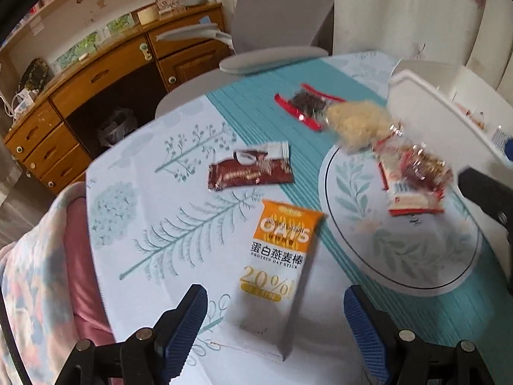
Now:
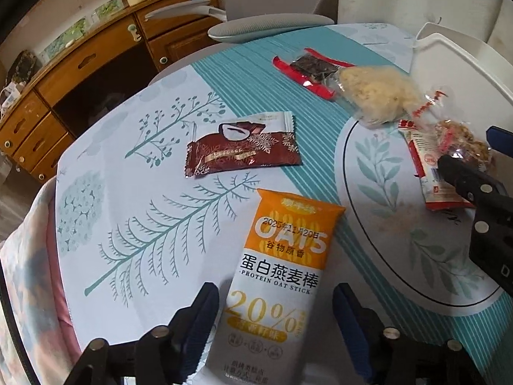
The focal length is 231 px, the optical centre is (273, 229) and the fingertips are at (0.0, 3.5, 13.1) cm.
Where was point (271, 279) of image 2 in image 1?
[271, 259]
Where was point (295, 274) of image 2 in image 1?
[287, 256]
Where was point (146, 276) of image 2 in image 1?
[177, 262]
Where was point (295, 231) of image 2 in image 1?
[287, 228]
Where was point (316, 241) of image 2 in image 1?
[302, 234]
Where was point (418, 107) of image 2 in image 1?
[388, 134]
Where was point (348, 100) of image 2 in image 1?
[331, 131]
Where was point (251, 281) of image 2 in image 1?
[257, 259]
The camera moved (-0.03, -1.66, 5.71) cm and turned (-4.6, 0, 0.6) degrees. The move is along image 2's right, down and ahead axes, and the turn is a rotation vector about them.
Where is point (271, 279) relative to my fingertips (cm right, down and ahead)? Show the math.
Same point in image 1: (271, 259)
Lens distortion: small
With the camera's turn undone = (271, 259) rotated by (4.6, 0, -0.6) degrees = (271, 240)
Shift in y = 240 - 279 = -39 px
Pixels from centre = 240 - 229 = 11 px
Depth = (focal length · move down - pixels from centre · move ahead) / shift = (231 · (-1.66) - 11 · 5.71) / (-39) = (-383.46 - 62.81) / (-39) = -446.27 / (-39) = 11.4 cm
Right of the camera = (x - centre x) · depth / focal length = (271 - 273) · 11.4 / 231 = -0.1 cm
Down from the camera = (y - centre y) · depth / focal length = (279 - 229) · 11.4 / 231 = 2.5 cm
Offset = (right, down, depth) - fingertips = (-0.1, 2.5, 11.4) - (0.0, 3.5, 13.1) = (-0.1, -1.0, -1.7) cm
If I closed now, would that point be between the fingertips? maybe
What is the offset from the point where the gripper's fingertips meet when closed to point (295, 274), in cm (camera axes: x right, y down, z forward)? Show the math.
Same point in image 1: (287, 256)
Lens distortion: small
With the camera's turn undone = (287, 256) rotated by (4.6, 0, -0.6) degrees = (287, 237)
Shift in y = 237 - 274 = -37 px
Pixels from centre = 237 - 229 = 8 px
Depth = (focal length · move down - pixels from centre · move ahead) / shift = (231 · (-1.66) - 8 · 5.71) / (-37) = (-383.46 - 45.68) / (-37) = -429.14 / (-37) = 11.6 cm
Right of the camera = (x - centre x) · depth / focal length = (295 - 273) · 11.6 / 231 = 1.1 cm
Down from the camera = (y - centre y) · depth / focal length = (274 - 229) · 11.6 / 231 = 2.3 cm
Offset = (right, down, depth) - fingertips = (1.1, 2.3, 11.6) - (0.0, 3.5, 13.1) = (1.1, -1.2, -1.5) cm
If I closed now, would that point be between the fingertips? maybe
